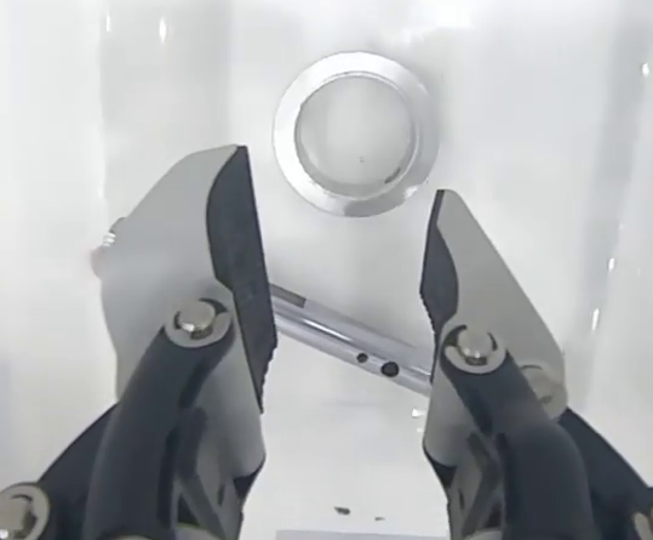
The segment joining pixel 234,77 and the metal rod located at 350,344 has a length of 97 millimetres.
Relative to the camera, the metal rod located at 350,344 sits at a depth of 203 millimetres.
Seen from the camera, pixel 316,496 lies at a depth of 238 millimetres.
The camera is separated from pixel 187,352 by 91 millimetres.
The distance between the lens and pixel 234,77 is 177 millimetres.
